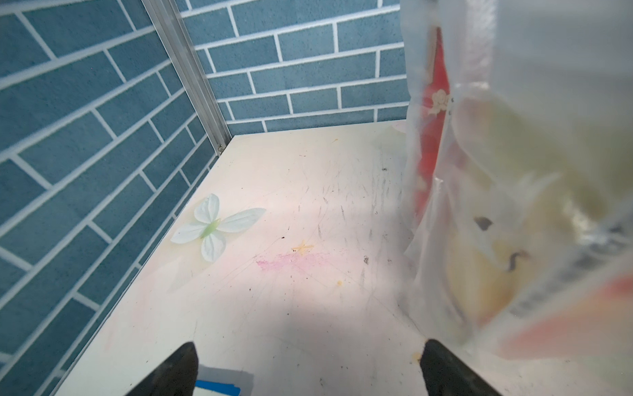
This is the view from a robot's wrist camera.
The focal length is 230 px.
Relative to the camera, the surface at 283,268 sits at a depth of 0.22 metres.
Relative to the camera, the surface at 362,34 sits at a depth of 0.33 metres.
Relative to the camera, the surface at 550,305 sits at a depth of 0.08 metres.
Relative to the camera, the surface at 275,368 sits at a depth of 0.16 metres.
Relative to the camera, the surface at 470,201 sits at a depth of 0.10 metres.
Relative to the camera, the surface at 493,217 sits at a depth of 0.09 metres.
